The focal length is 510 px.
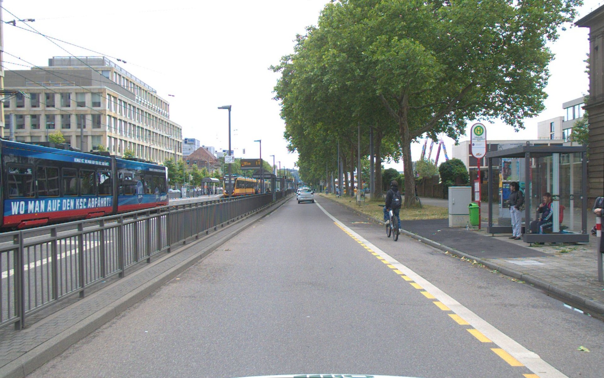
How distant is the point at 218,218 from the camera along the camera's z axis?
16.9 metres

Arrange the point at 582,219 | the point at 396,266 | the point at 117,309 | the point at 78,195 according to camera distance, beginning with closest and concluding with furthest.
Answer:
1. the point at 117,309
2. the point at 396,266
3. the point at 582,219
4. the point at 78,195

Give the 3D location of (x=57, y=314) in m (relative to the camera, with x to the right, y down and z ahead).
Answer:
(-2.88, 1.42, 5.87)

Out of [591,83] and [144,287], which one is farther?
[591,83]

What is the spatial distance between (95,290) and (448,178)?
5029 cm

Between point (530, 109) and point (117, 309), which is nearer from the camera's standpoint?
point (117, 309)

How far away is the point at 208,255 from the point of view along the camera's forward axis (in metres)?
11.7

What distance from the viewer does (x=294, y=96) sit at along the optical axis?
34.5 metres

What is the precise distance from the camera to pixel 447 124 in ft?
151

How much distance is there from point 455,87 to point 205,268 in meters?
26.8

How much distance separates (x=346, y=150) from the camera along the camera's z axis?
2977 inches

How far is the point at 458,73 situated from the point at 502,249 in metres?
16.4

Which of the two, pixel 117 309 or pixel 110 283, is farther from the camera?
pixel 110 283

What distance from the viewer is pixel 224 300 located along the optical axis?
7.12 metres

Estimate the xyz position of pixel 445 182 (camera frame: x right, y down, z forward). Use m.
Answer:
(14.93, -0.38, 54.60)

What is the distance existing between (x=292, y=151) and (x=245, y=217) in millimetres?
34867

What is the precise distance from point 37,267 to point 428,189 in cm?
5717

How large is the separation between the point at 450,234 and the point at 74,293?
13118mm

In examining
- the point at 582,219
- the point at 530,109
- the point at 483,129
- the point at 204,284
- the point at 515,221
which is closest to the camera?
the point at 204,284

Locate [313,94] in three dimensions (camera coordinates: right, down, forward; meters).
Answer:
(0.39, -4.89, 28.38)

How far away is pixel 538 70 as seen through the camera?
3452 centimetres

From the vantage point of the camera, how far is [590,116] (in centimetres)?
2695

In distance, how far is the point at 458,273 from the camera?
9817 mm
